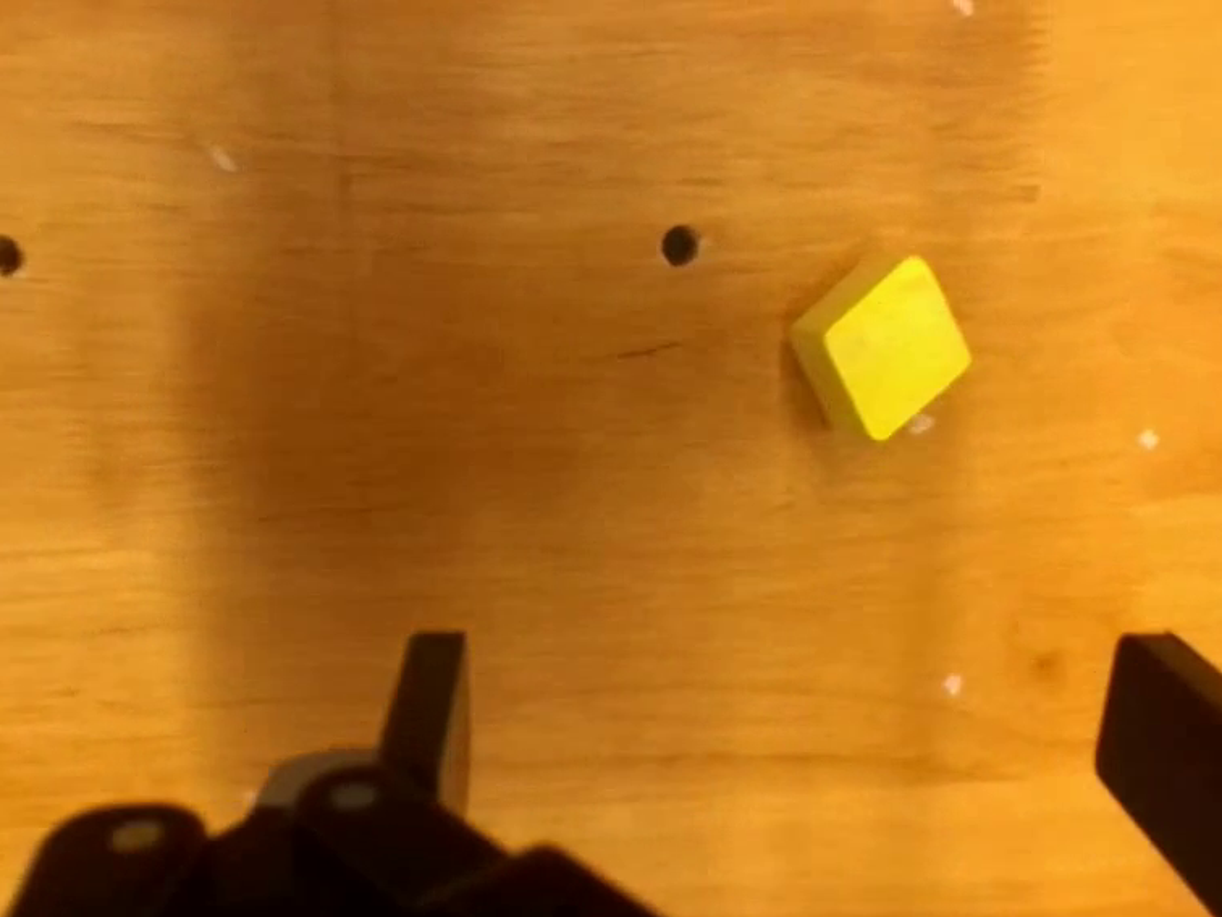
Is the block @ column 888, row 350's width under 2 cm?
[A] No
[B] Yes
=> A
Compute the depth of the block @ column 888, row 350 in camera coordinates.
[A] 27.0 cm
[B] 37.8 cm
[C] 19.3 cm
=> A
